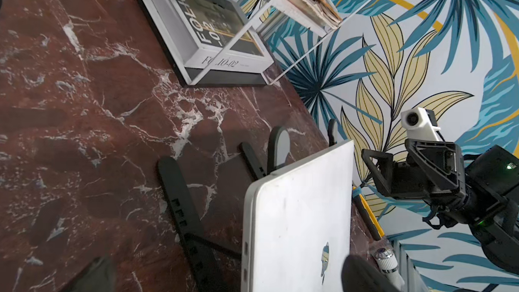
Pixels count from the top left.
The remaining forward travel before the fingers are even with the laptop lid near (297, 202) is 3 inches.
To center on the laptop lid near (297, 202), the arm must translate right.
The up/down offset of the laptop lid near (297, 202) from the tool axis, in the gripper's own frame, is 2 inches down.
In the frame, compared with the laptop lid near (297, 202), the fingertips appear lower.
